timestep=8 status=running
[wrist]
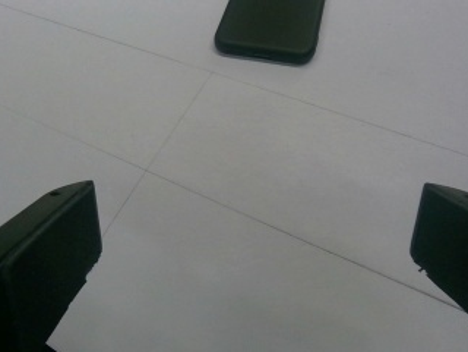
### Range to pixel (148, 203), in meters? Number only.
0.198

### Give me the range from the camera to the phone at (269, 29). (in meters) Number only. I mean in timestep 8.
0.249

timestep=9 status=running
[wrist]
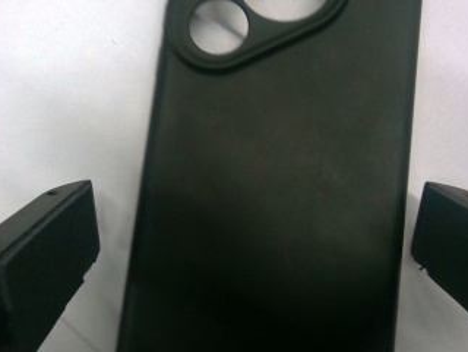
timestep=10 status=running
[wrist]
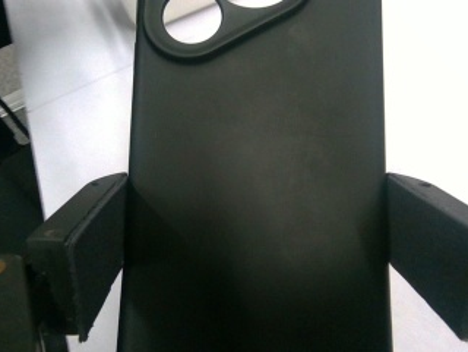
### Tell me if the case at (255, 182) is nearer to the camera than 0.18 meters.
yes

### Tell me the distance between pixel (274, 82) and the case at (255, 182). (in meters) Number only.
0.027

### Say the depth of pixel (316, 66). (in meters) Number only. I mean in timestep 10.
0.086

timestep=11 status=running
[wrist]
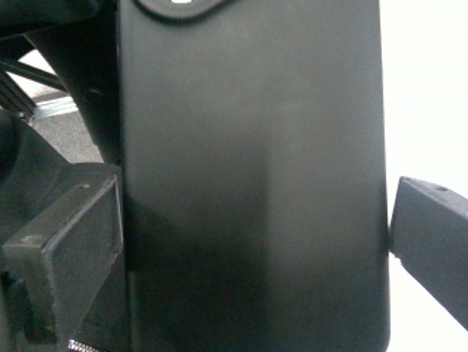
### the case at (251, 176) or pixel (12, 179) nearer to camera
case at (251, 176)

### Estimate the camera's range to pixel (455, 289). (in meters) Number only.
0.074

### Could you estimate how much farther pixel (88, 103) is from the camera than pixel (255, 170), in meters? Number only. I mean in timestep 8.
0.031

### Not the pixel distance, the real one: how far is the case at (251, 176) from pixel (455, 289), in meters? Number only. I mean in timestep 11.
0.055

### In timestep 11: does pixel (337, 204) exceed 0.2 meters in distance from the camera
no

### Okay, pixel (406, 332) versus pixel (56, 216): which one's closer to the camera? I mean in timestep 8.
pixel (56, 216)

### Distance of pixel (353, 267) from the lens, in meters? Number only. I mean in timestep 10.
0.081

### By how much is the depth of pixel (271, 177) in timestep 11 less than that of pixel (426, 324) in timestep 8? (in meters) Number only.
0.070

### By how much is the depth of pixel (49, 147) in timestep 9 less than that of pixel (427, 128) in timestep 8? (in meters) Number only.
0.109

